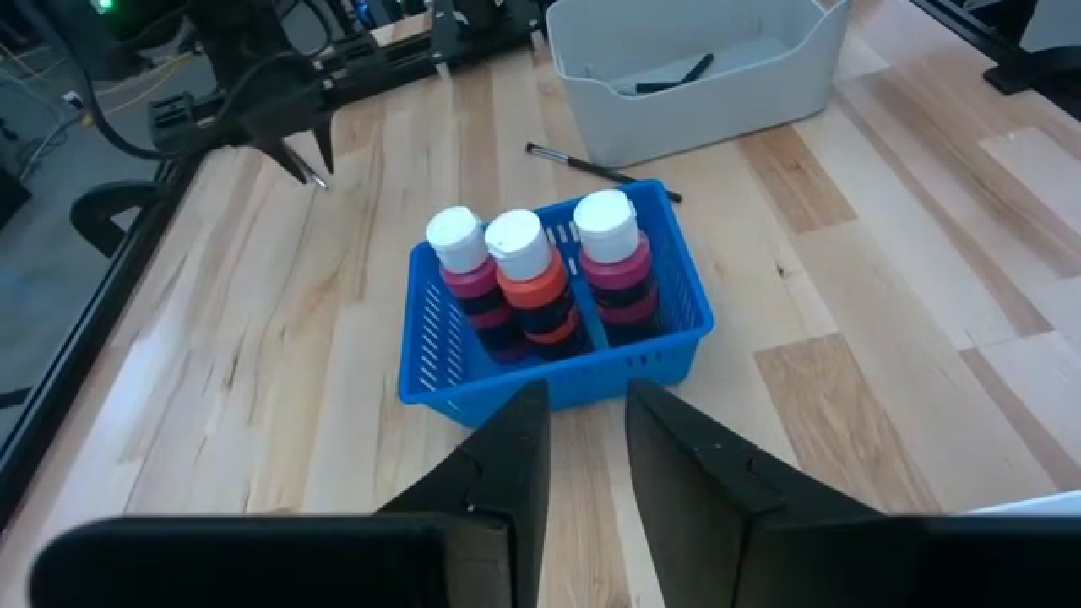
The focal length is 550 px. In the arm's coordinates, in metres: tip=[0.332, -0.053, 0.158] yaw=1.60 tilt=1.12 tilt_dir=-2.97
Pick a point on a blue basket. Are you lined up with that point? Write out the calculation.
Blue basket: at (443, 358)
Going straight down, the gripper lands: below the image
Gap right in the image ~ -0.108 m
Gap up in the image ~ 0.132 m
Image right, in the arm's axes = (cos(yaw), sin(yaw)) = (cos(1.60), sin(1.60)) = (-0.029, 1.000)
Image up, in the arm's axes = (-sin(yaw), cos(yaw)) = (-1.000, -0.029)
Move = gap right * image right + gap up * image up = -0.108 * (-0.029, 1.000) + 0.132 * (-1.000, -0.029) = (-0.129, -0.112) m
New position = tip + move = (0.332, -0.053) + (-0.129, -0.112) = (0.203, -0.165) m
Distance to move = sqrt((-0.129)**2 + (-0.112)**2) = 0.171 m
Lined up (within 0.02 m)? 0.171 >= 0.02, so no
